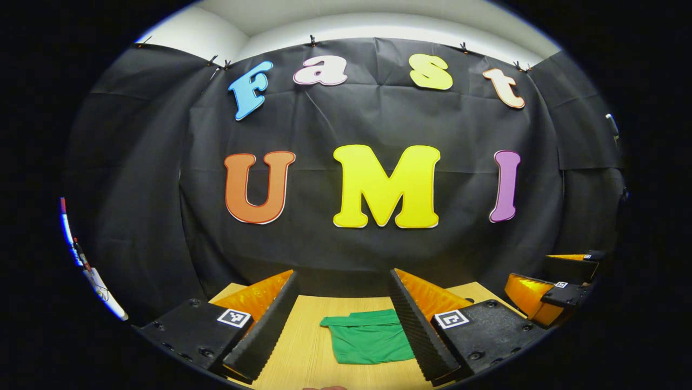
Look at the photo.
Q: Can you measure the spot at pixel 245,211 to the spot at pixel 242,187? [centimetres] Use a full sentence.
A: The vector from the spot at pixel 245,211 to the spot at pixel 242,187 has a length of 8.8 centimeters.
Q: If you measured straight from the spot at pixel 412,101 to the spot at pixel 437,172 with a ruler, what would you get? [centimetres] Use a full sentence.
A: As the crow flies, the spot at pixel 412,101 to the spot at pixel 437,172 is 27.9 centimeters.
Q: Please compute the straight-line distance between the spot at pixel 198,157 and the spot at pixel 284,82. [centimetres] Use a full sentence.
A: The spot at pixel 284,82 lies at a distance from the spot at pixel 198,157 of about 44.2 centimeters.
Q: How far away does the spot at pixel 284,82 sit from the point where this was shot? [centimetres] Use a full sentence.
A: The distance from the camera to the spot at pixel 284,82 is 46.0 centimeters.
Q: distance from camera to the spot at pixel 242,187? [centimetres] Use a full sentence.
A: The camera depth at the spot at pixel 242,187 is 48.1 centimeters.
